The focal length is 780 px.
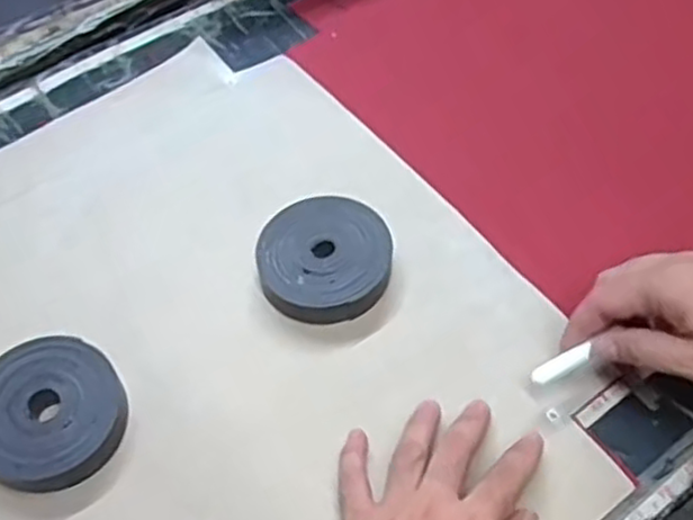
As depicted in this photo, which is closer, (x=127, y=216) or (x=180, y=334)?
(x=180, y=334)

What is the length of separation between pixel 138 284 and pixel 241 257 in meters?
0.080

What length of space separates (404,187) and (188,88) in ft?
0.744

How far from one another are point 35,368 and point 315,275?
19.8 cm

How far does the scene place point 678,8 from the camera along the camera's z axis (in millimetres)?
744

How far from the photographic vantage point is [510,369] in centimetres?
53.3

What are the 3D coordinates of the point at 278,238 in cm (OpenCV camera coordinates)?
(-5.0, -1.6, 56.8)

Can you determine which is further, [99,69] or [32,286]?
[99,69]

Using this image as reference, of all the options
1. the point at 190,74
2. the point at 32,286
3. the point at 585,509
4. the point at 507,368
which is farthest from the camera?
the point at 190,74

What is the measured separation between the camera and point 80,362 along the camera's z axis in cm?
50.8

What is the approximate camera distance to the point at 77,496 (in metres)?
0.488

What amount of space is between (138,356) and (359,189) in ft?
0.682

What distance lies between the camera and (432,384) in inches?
21.11

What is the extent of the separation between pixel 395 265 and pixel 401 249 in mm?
12

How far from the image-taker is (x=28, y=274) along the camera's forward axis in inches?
23.36

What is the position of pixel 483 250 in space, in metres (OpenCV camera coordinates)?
(0.101, -0.007, 0.578)

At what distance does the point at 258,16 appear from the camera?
0.756 meters

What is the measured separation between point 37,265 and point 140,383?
0.142 m

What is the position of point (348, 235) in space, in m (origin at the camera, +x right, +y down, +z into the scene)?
(0.001, -0.018, 0.572)

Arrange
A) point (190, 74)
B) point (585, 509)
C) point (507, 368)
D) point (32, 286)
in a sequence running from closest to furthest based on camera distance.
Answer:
point (585, 509) → point (507, 368) → point (32, 286) → point (190, 74)

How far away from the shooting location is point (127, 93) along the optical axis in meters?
0.692

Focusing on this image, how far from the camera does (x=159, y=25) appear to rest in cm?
75.5

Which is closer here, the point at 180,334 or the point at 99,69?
the point at 180,334
